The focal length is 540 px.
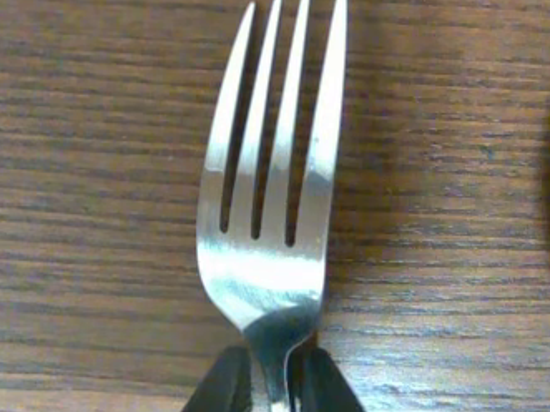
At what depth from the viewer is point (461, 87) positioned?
9.3 cm

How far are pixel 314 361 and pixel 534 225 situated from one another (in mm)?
47

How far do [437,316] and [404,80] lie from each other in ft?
0.14

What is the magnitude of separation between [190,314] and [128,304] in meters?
0.01

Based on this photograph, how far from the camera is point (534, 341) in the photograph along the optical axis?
0.331 ft

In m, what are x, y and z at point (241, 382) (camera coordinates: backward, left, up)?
(-0.083, 0.005, -0.026)

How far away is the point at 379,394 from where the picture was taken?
0.333ft

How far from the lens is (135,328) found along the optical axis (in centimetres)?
9.8

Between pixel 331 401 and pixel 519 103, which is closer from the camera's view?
pixel 331 401

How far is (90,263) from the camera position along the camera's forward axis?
0.10m

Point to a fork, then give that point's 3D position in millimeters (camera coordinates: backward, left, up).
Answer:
(275, 193), at (-91, 0, 2)

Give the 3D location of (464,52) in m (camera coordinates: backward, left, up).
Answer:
(-0.092, -0.033, 0.027)

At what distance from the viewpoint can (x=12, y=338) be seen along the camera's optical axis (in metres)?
0.10

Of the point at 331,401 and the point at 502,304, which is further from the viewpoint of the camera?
the point at 502,304

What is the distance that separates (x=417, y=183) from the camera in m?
0.10

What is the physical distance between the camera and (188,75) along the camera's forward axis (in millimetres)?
91

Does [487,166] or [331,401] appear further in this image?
[487,166]
